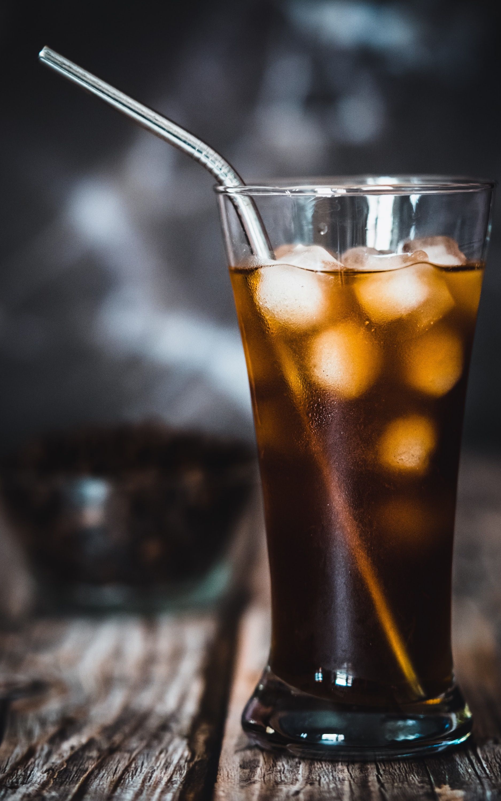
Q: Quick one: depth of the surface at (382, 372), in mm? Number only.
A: 365
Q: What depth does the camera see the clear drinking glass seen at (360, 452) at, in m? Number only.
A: 0.369
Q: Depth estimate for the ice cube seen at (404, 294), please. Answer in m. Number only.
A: 0.364
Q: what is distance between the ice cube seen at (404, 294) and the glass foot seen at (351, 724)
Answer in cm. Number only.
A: 11.9
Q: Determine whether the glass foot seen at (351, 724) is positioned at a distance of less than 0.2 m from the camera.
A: no
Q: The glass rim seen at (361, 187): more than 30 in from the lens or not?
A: no
